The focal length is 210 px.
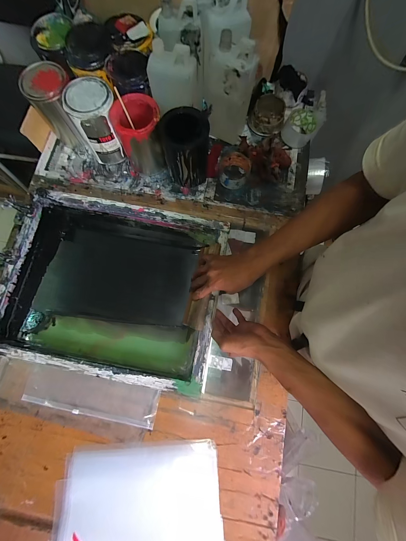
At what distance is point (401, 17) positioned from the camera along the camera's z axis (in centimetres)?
55.2

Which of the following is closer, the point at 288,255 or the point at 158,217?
the point at 288,255

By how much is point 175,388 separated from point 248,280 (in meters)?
0.269

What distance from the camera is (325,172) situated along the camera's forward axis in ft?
2.008

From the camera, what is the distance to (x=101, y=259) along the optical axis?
0.539m

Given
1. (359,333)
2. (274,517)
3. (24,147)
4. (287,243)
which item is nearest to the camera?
(359,333)

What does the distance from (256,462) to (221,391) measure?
151 mm

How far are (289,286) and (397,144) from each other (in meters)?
0.334

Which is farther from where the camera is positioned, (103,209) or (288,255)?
(103,209)

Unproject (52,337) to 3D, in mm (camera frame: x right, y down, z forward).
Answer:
(-350, 156, 498)

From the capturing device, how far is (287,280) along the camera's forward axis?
0.537 meters

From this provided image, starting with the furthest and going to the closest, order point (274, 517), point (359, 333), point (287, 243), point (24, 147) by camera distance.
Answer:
point (24, 147), point (274, 517), point (287, 243), point (359, 333)

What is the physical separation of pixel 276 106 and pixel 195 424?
2.753 ft

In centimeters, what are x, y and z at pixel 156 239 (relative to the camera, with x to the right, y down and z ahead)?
(-11.9, -7.9, 55.3)

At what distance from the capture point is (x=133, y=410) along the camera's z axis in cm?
47.2

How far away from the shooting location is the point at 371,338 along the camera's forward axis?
0.710 feet

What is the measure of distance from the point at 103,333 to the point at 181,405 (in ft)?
0.789

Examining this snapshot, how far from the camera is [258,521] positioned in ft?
1.408

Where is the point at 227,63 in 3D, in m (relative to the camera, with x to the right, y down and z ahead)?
(0.051, -0.421, 0.436)

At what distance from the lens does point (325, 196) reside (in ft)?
1.200

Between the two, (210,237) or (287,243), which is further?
(210,237)

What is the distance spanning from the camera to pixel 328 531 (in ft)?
3.256

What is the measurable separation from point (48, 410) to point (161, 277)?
0.377m
